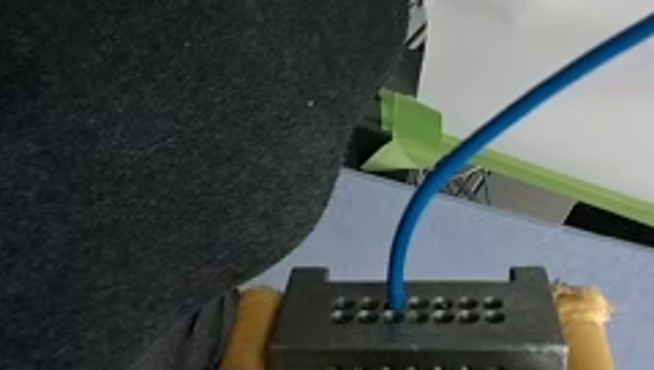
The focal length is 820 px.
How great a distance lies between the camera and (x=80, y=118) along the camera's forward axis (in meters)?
0.444

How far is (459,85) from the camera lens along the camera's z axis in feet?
2.127

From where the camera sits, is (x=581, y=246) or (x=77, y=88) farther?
(x=581, y=246)

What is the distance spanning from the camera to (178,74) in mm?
467

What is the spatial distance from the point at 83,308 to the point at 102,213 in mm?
55

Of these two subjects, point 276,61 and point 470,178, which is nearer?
point 276,61

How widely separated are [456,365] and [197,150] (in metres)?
0.382

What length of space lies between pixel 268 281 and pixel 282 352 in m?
0.781

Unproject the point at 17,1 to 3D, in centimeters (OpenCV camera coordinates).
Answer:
(-14.9, -8.9, 41.9)

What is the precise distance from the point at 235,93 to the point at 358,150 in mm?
274

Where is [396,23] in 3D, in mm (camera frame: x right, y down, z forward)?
(54, -126, 637)

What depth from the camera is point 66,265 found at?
1.516 ft

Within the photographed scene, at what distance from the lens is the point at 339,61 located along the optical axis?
592 mm

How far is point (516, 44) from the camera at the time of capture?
0.586m

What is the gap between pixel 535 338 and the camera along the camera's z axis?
4.28 inches

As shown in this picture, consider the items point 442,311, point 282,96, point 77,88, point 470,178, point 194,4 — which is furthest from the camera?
point 470,178

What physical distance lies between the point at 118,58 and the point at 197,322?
492 mm

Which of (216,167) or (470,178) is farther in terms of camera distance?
(470,178)

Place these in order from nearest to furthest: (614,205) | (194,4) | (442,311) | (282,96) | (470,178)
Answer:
(442,311), (194,4), (282,96), (614,205), (470,178)

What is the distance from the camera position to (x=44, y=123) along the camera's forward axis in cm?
43.7

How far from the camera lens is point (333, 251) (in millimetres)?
790

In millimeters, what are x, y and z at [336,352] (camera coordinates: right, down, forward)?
(1, 23, 110)

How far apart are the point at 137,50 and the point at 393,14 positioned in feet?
0.799
